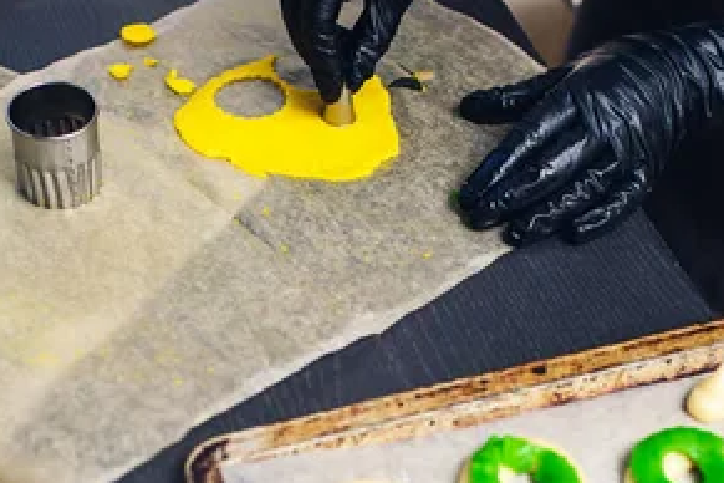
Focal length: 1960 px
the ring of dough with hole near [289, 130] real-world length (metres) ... 0.122
